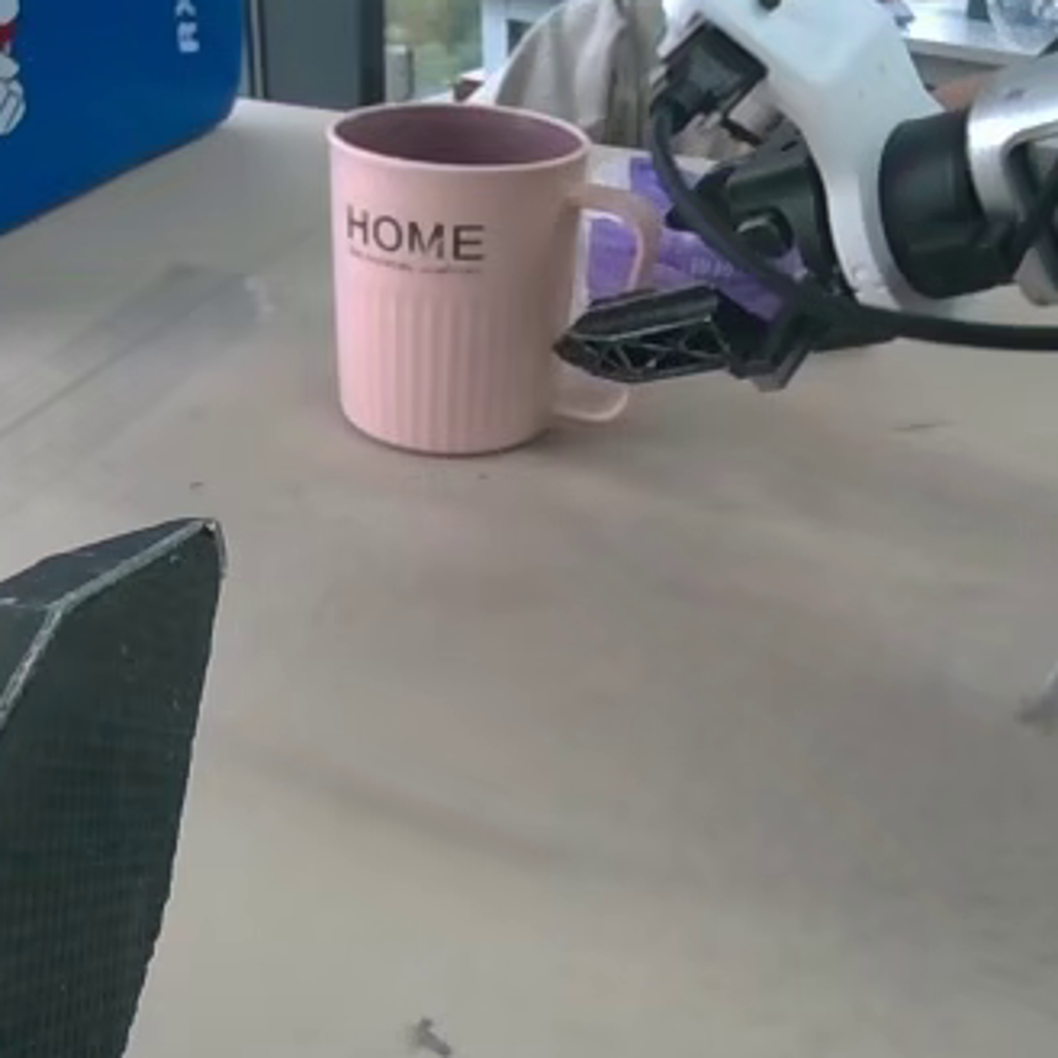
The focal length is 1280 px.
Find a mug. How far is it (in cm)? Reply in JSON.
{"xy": [458, 278], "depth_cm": 34.7}
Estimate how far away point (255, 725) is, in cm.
28.1
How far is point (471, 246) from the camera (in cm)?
34.2
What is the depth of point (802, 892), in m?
0.250
